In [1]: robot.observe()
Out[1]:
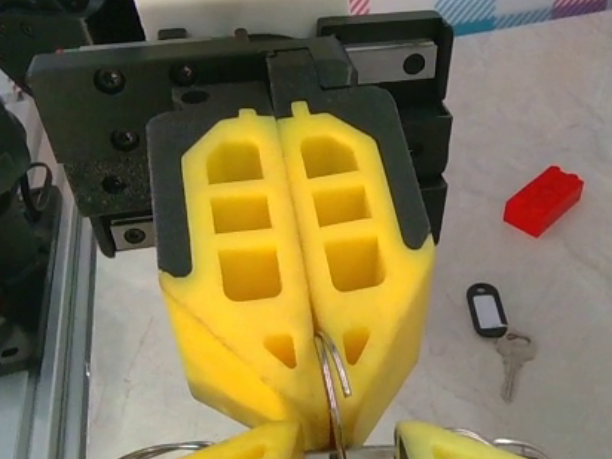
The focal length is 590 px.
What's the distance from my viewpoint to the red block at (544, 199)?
Roughly 44.1 cm

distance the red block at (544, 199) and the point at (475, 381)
Roughly 16.5 cm

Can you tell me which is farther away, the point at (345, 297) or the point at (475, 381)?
The point at (475, 381)

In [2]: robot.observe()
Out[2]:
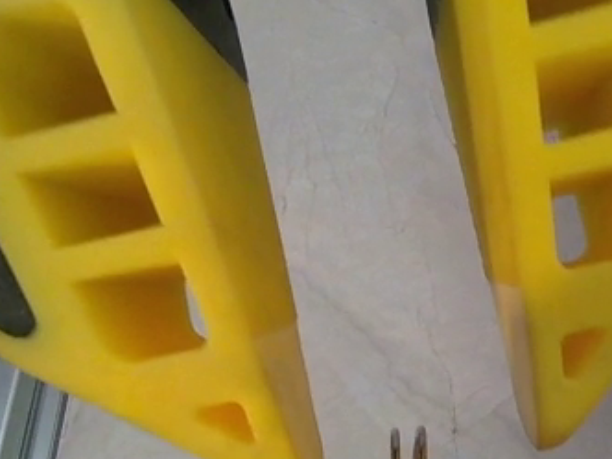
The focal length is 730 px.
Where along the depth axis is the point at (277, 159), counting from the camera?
Roughly 36.4 cm

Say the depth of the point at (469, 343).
Roughly 28.4 cm

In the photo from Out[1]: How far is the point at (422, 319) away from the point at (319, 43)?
Roughly 6.8 cm

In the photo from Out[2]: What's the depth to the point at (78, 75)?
Roughly 7.5 cm

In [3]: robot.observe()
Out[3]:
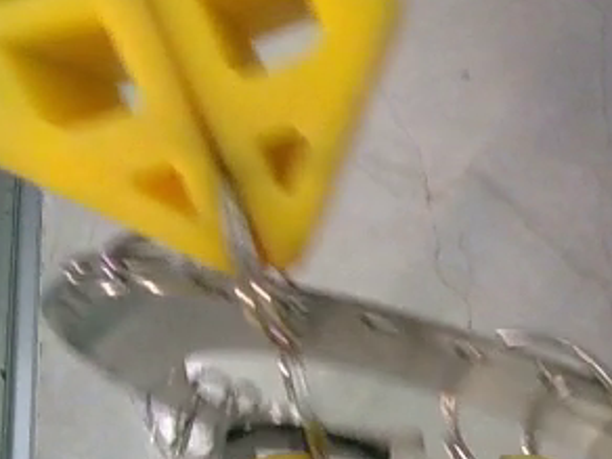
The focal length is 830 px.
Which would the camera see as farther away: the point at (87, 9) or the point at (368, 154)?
The point at (368, 154)

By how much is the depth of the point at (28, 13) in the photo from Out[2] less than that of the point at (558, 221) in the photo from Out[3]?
21.0 cm

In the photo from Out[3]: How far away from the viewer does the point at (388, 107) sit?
Roughly 31.6 cm

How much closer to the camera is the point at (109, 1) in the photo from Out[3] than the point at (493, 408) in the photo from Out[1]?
26.2 cm

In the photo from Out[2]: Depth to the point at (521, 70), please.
Roughly 6.6 cm

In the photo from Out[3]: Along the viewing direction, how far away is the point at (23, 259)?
Roughly 33.1 cm

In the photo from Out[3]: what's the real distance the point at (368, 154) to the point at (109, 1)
Roughly 23.6 cm

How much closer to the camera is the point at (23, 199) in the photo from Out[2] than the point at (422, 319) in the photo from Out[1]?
3.7 cm

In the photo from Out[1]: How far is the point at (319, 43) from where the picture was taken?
Roughly 13.5 cm

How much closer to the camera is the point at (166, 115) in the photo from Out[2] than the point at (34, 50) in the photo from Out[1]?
15.8 cm

